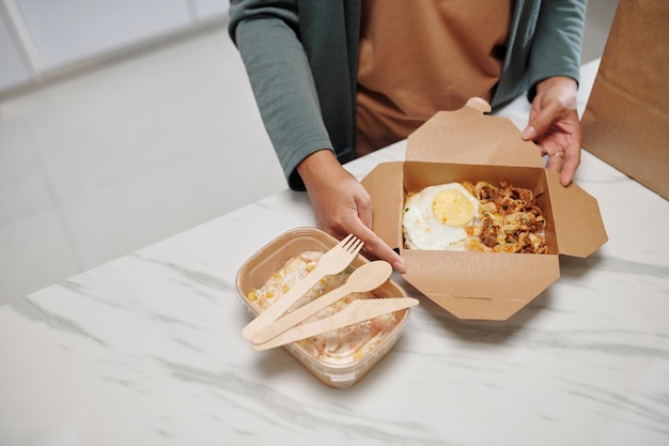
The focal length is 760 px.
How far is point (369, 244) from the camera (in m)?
0.806
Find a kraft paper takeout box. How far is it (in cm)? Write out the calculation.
Pixel: (488, 163)
Opposite edges: (409, 139), (550, 282)
Size in pixels = √((550 − 409)² + (282 − 139)²) = 201 px
Physical size ≈ 22.6 cm
Distance from the camera = focal length × physical size ÷ size in pixels = 760 × 22.6 ÷ 201 = 85.5 cm
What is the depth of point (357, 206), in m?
0.837
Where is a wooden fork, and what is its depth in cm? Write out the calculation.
Pixel: (306, 283)
Opposite edges: (243, 336), (360, 240)
Size in pixels = √((360 − 243)² + (336 − 240)²) = 151 px
Physical size ≈ 15.6 cm
Distance from the camera = focal length × physical size ÷ size in pixels = 760 × 15.6 ÷ 151 = 78.5 cm
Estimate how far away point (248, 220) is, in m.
0.908
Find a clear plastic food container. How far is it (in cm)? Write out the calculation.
Pixel: (301, 350)
Opposite edges: (265, 245), (372, 367)
Size in pixels = √((372 − 265)² + (367 − 245)²) = 162 px
Physical size ≈ 16.3 cm
Distance from the camera = focal length × physical size ÷ size in pixels = 760 × 16.3 ÷ 162 = 76.5 cm
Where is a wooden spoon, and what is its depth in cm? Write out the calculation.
Pixel: (352, 286)
Opposite edges: (251, 341), (390, 265)
Size in pixels = √((390 − 251)² + (341 − 265)²) = 158 px
Physical size ≈ 16.1 cm
Distance from the camera = focal length × physical size ÷ size in pixels = 760 × 16.1 ÷ 158 = 77.4 cm
